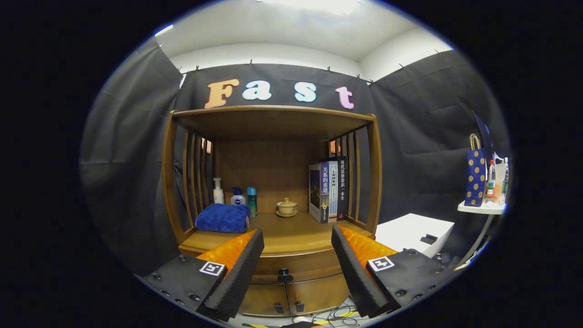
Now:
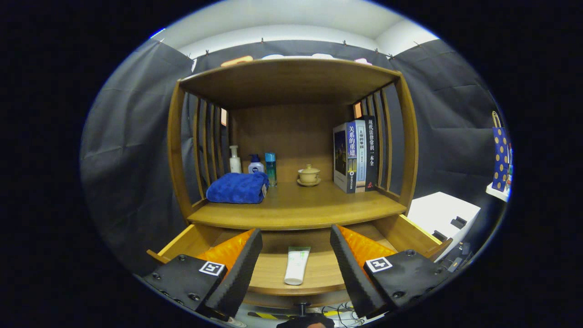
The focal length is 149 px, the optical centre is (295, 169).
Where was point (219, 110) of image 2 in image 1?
[205, 142]
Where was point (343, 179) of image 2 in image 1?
[317, 211]
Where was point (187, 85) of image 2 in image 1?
[179, 119]
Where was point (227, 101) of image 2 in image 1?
[212, 134]
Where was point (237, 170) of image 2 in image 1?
[221, 201]
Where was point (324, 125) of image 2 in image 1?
[301, 162]
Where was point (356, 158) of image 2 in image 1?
[329, 195]
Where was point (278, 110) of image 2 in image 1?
[259, 145]
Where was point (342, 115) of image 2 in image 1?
[318, 152]
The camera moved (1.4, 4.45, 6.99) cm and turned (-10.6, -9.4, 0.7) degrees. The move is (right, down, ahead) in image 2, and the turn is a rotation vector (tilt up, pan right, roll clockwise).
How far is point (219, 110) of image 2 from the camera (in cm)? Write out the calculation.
Same point in image 1: (205, 142)
Lens distortion: too large to triangulate
Depth by eye ≈ 51.9 cm
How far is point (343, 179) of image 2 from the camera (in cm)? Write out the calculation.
Same point in image 1: (317, 211)
Lens distortion: too large to triangulate
Depth by eye ≈ 49.4 cm
